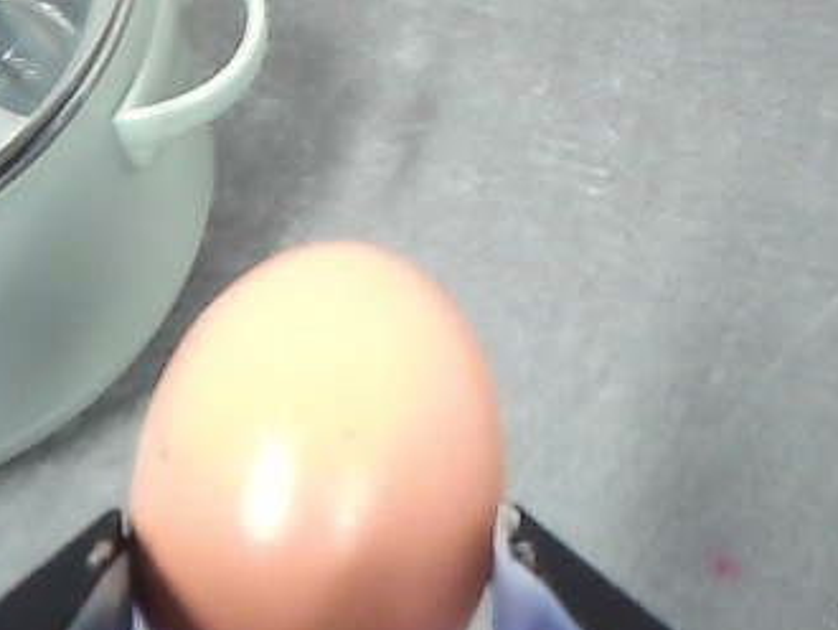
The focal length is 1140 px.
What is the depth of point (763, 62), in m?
0.467
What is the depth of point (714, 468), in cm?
38.1
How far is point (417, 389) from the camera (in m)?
0.121
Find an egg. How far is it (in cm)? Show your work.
Location: (321, 455)
Opposite edges: (134, 469), (490, 526)
Apparent span = √((490 - 134)² + (526 - 469)²) = 361 px
Real span ≈ 3.9 cm
Distance from the camera = focal length × real span / apparent span = 1140 × 3.9 / 361 = 12.3 cm
